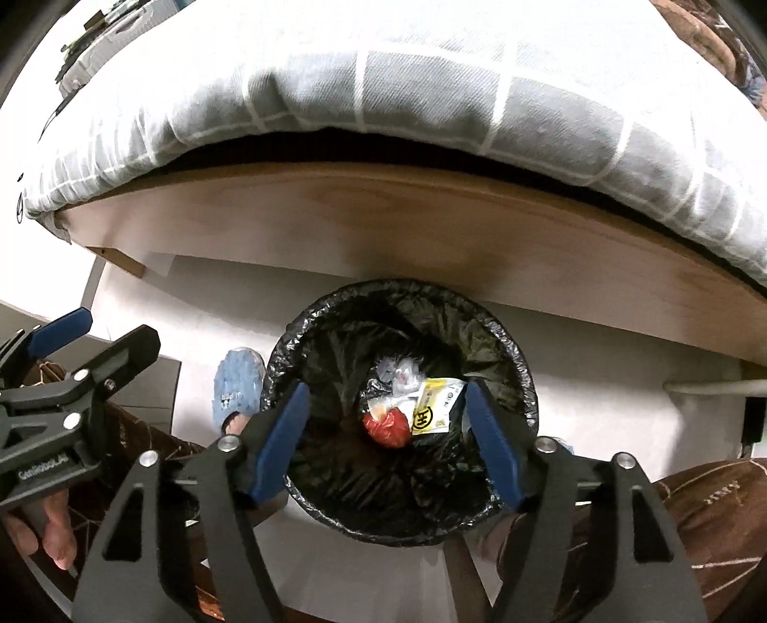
Question: Any idea how far the red crumpled wrapper at (x=386, y=429) is from the black liner at (x=306, y=330)?
Answer: 10 inches

Question: Can you estimate how wide the red crumpled wrapper actually is?
Answer: 3 inches

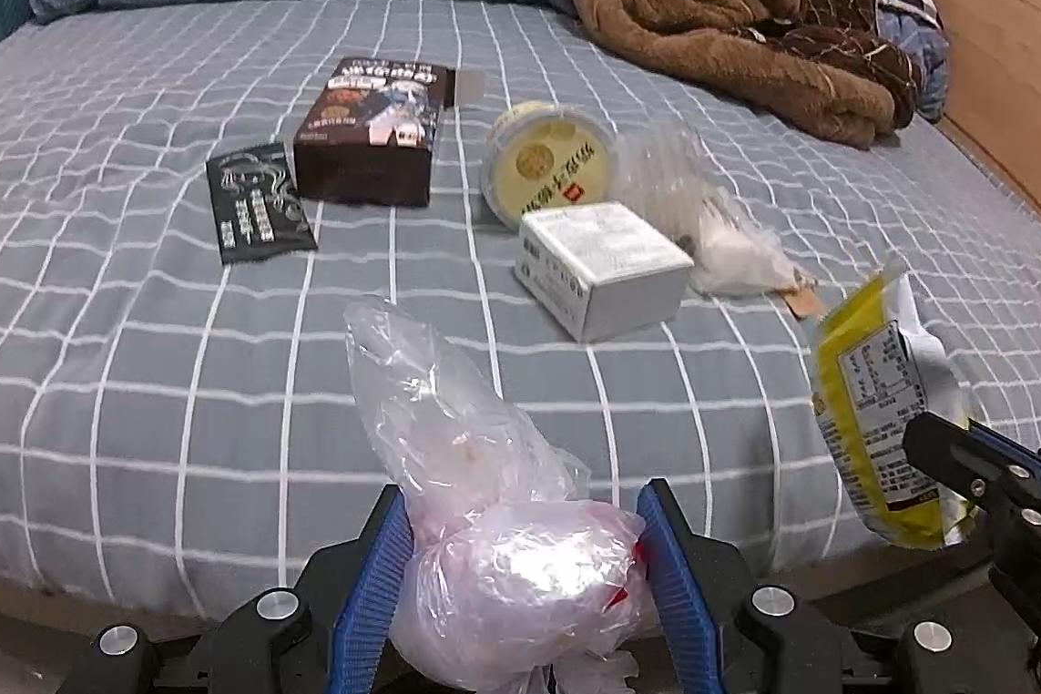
Question: Any idea how far the grey checked bed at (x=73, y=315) is from the yellow tub at (x=551, y=165)?
Answer: 12 inches

